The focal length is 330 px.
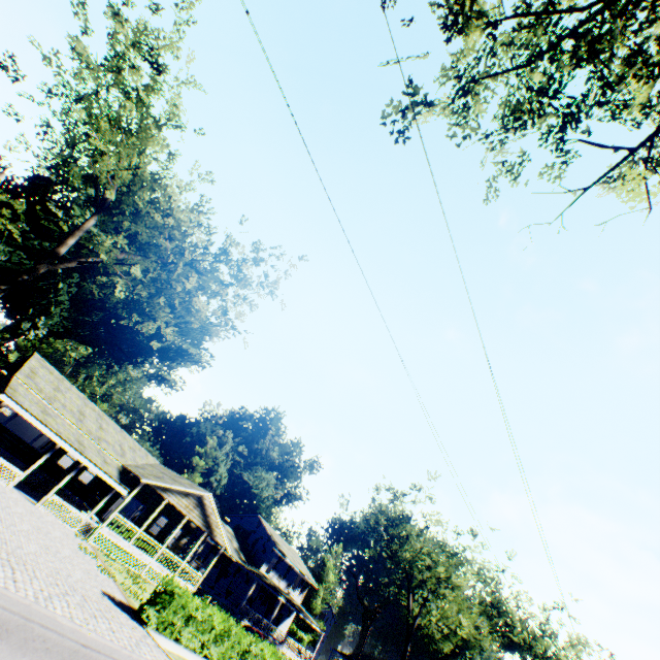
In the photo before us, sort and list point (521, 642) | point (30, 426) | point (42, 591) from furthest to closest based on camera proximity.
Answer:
point (521, 642)
point (30, 426)
point (42, 591)

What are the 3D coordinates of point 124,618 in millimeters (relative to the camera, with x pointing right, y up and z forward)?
(-8947, -12535, 14352)

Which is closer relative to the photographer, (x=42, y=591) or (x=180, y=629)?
(x=42, y=591)

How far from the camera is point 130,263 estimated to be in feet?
61.9

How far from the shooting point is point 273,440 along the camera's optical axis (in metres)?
66.8

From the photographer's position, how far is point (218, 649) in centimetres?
1764

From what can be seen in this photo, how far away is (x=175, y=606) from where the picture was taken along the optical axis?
16.1 meters

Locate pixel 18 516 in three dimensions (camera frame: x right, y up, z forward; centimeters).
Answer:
(-1544, -921, 1633)

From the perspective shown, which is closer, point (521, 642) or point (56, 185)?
point (56, 185)

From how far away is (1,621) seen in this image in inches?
326

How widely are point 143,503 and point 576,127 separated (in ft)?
116

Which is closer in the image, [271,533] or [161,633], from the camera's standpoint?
[161,633]

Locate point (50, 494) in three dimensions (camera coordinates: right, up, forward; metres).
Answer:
(-17.76, -10.44, 20.94)

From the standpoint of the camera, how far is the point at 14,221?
40.0 metres

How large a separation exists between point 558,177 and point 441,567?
151ft

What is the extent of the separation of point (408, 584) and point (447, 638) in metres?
6.50

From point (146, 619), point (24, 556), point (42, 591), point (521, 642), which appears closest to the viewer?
point (42, 591)

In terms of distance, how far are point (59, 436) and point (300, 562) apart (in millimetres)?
39800

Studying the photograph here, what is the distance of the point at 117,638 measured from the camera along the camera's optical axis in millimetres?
12016

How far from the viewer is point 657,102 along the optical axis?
28.7 feet

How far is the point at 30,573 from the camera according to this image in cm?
1161

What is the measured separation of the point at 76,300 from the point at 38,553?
44.0 meters

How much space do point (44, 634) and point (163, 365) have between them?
52.4m
